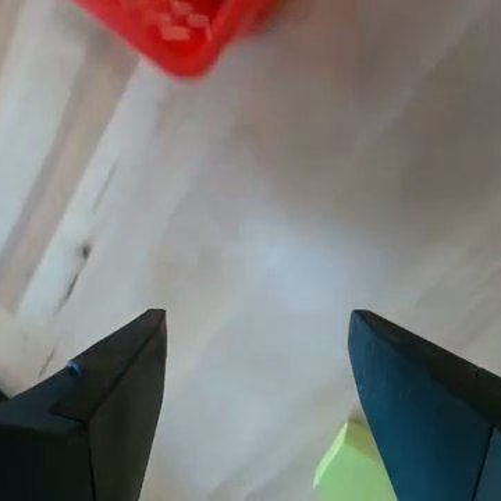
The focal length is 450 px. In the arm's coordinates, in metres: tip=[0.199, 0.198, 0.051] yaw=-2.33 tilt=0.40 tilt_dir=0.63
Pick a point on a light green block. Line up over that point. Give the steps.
Light green block: at (352, 475)
Going straight down, the gripper lands at: (319, 263)
Gap right in the picture ≈ 0.020 m
Gap up in the picture ≈ -0.082 m
Picture right, in the arm's axes = (cos(yaw), sin(yaw)) = (cos(-2.33), sin(-2.33)) = (-0.688, -0.725)
Picture up, in the arm's axes = (-sin(yaw), cos(yaw)) = (0.725, -0.688)
Move = gap right × picture right + gap up × picture up = 0.020 × (-0.688, -0.725) + (-0.082) × (0.725, -0.688) = (-0.073, 0.042) m
Goal = tip + move = (0.199, 0.198) + (-0.073, 0.042) = (0.126, 0.240) m
Distance to move = √((-0.073)² + 0.042²) = 0.084 m
Lined up before the move (within 0.02 m)? 0.084 ≥ 0.02, so no
